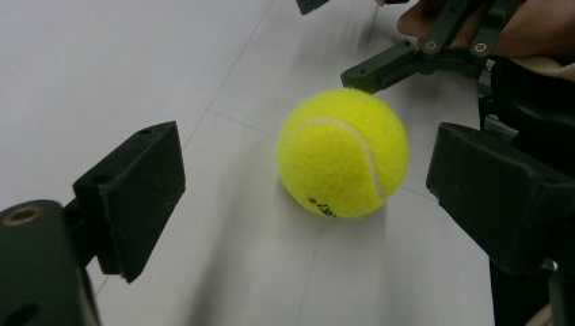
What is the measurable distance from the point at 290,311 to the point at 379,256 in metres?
0.06

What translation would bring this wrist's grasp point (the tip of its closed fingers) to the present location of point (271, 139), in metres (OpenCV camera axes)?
(-0.015, -0.011, 0.083)

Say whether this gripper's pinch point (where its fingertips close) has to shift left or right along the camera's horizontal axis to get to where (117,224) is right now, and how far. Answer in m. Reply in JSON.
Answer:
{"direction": "left", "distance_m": 0.043}

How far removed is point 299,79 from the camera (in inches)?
8.81

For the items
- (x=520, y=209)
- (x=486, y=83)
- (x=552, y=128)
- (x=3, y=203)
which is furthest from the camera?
(x=486, y=83)

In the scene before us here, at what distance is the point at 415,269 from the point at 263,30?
0.21m

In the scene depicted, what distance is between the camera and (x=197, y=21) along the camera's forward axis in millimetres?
230

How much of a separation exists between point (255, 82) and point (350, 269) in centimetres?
14.0

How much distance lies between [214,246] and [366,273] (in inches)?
3.30

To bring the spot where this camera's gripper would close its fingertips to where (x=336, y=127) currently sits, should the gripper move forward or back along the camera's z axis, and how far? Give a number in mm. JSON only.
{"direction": "forward", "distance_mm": 19}

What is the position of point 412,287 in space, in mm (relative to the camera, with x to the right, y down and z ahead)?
(70, 70, 164)

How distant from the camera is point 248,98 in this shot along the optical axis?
203mm

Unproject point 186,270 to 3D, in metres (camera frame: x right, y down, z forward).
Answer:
(-0.049, 0.052, 0.142)

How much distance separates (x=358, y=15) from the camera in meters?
0.28

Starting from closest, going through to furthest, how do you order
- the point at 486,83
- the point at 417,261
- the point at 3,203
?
the point at 3,203 < the point at 417,261 < the point at 486,83

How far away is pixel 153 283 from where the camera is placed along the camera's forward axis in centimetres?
13.7

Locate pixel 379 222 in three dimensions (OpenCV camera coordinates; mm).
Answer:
(56, 36, 179)

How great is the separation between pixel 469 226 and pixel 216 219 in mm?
118

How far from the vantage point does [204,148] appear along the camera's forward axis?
0.579 feet

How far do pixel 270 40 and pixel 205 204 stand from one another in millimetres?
148

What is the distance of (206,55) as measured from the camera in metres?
0.21

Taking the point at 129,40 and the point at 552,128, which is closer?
the point at 129,40

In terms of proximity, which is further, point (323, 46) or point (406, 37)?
point (406, 37)

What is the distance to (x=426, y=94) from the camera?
0.811 ft

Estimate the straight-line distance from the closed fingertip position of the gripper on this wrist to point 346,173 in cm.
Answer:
2.8

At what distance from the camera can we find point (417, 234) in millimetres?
181
